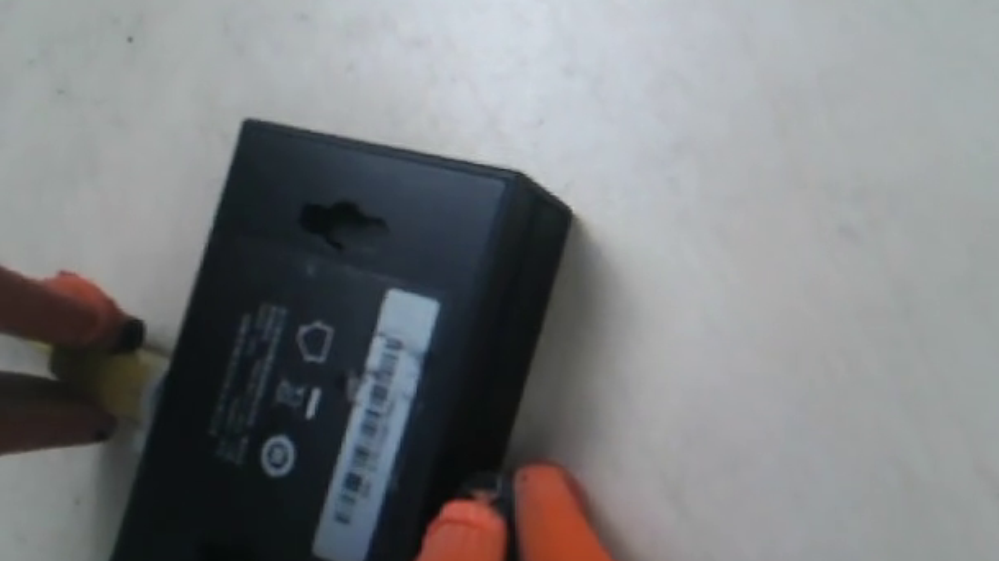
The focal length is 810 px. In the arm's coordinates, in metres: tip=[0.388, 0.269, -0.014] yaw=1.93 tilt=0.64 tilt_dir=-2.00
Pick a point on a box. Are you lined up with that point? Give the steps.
Box: pixel (340, 415)
Going straight down, the gripper lands at: (533, 522)
Gap right in the image ≈ -0.018 m
Gap up in the image ≈ 0.017 m
Image right, in the arm's axes = (cos(yaw), sin(yaw)) = (cos(1.93), sin(1.93)) = (-0.352, 0.936)
Image up, in the arm's axes = (-sin(yaw), cos(yaw)) = (-0.936, -0.352)
Move = gap right × image right + gap up × image up = -0.018 × (-0.352, 0.936) + 0.017 × (-0.936, -0.352) = (-0.010, -0.023) m
Target = tip + move = (0.388, 0.269) + (-0.010, -0.023) = (0.378, 0.246) m
Distance to move = √((-0.010)² + (-0.023)²) = 0.025 m
Lined up (within 0.02 m)? 0.025 ≥ 0.02, so no
